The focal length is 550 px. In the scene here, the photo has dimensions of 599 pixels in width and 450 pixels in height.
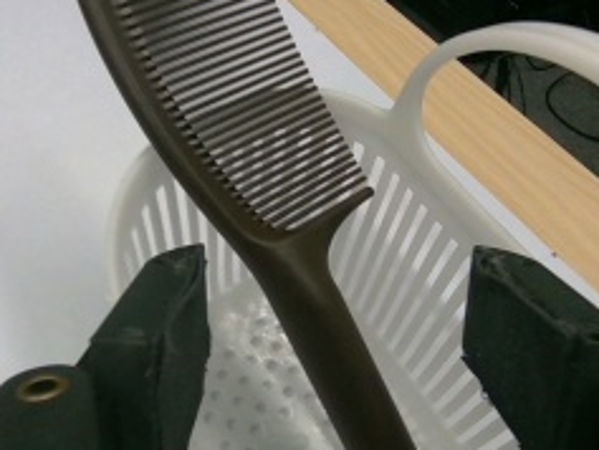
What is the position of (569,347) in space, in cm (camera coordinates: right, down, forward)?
(3.5, 1.6, 7.1)

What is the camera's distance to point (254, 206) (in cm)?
10.6

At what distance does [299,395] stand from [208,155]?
117 mm

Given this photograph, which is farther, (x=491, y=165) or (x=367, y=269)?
(x=491, y=165)

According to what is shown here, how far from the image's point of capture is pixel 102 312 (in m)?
0.207

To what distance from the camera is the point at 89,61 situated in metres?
0.300

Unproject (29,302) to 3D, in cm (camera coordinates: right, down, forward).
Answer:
(-10.3, 2.9, 20.5)

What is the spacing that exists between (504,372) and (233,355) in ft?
0.421

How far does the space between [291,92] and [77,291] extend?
0.448 ft

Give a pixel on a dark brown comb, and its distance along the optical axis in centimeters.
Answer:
(241, 117), 11.0 centimeters

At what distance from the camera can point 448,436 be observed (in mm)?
189

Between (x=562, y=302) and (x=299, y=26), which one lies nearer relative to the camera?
(x=562, y=302)

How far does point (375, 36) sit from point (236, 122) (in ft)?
0.972

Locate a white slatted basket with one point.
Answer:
[140, 213]

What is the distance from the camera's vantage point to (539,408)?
77mm

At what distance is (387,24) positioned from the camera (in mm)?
400

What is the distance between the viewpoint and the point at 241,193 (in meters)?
0.106

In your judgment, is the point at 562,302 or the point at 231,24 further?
the point at 231,24

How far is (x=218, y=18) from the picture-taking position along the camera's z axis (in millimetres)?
108
